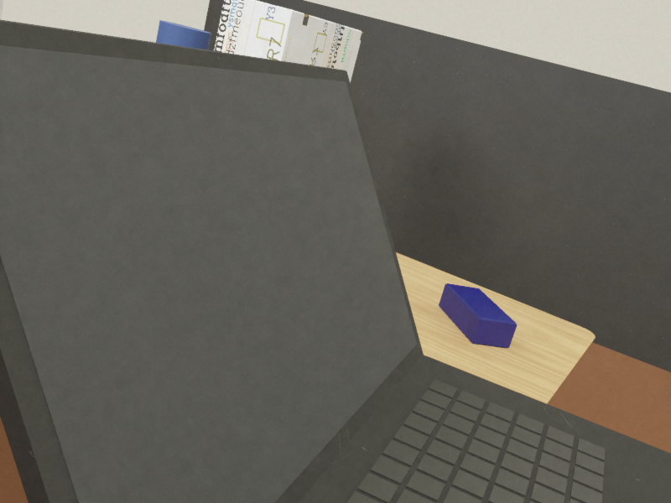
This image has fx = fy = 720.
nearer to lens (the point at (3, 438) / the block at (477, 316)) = the point at (3, 438)
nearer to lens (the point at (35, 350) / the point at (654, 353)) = the point at (35, 350)
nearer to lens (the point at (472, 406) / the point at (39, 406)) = the point at (39, 406)
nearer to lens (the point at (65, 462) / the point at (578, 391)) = the point at (65, 462)
